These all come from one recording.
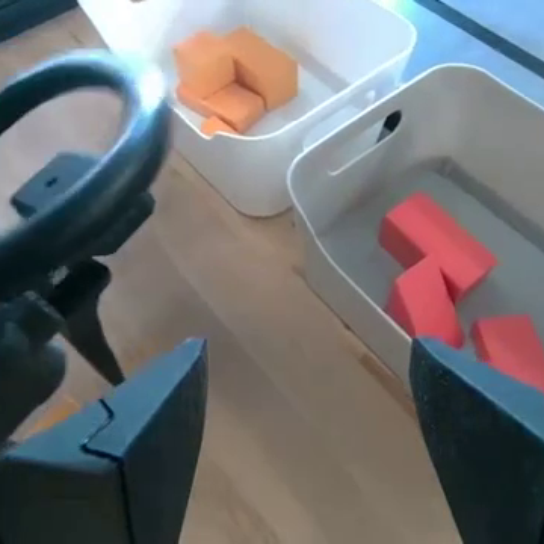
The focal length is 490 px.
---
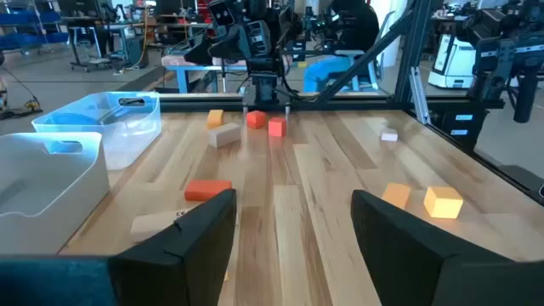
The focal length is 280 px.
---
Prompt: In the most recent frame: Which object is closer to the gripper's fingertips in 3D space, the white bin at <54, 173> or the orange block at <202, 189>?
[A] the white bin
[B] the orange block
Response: B

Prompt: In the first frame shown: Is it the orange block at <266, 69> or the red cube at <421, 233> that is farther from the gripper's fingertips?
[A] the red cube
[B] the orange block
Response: B

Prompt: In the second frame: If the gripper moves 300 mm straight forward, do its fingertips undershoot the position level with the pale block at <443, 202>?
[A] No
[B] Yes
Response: A

